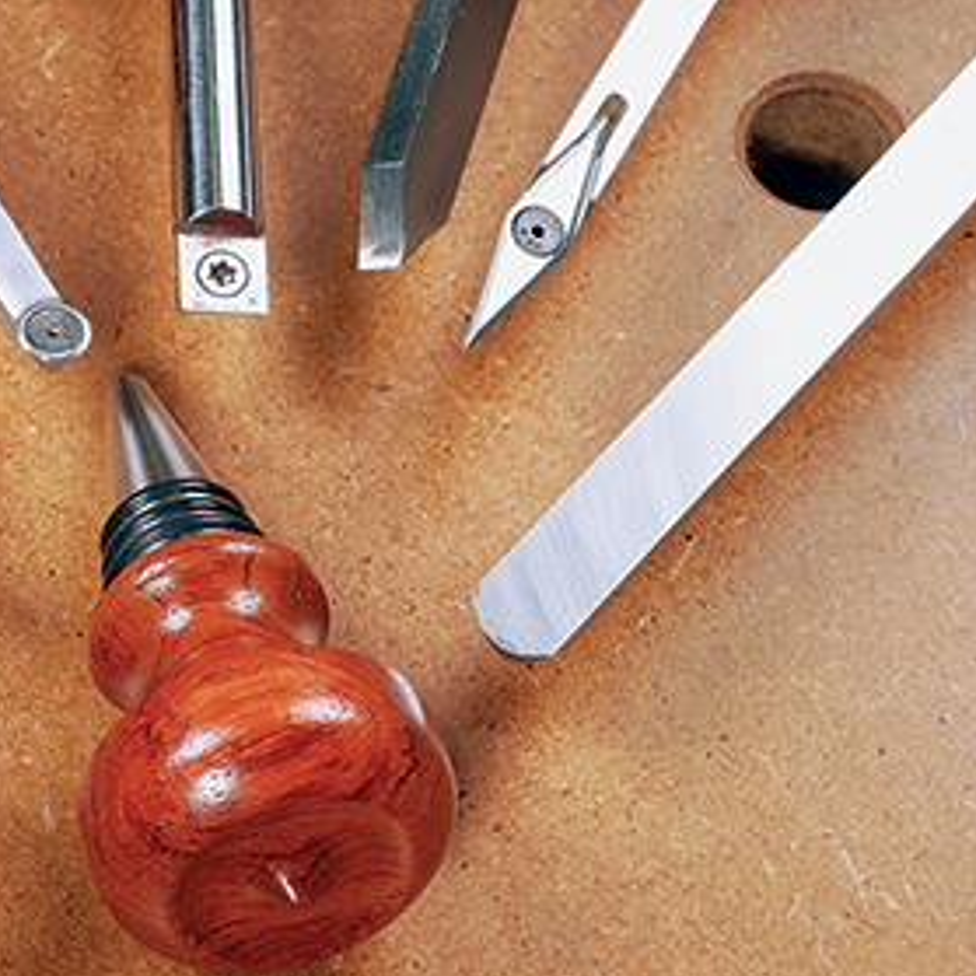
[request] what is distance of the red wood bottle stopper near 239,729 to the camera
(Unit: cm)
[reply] 28 centimetres.
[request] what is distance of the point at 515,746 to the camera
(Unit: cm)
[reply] 32 centimetres.
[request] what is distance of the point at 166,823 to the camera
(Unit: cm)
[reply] 28 centimetres.
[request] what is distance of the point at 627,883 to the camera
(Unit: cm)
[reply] 32 centimetres.
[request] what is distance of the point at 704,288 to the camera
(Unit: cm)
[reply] 34 centimetres.
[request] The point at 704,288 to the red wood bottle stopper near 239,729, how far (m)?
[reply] 0.11 metres.
